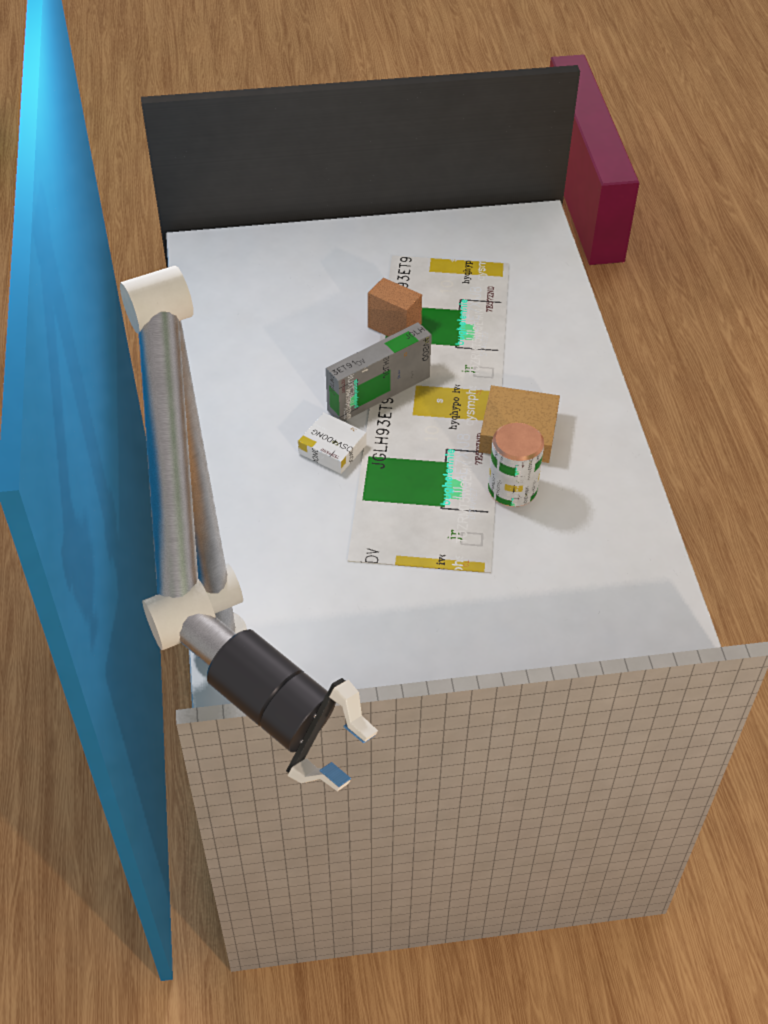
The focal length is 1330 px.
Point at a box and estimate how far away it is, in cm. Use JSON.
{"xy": [392, 307], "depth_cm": 214.8}
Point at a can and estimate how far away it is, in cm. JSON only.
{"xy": [515, 464], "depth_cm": 189.3}
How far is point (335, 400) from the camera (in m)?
2.047
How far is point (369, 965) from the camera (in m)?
2.207
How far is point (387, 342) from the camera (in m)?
2.057
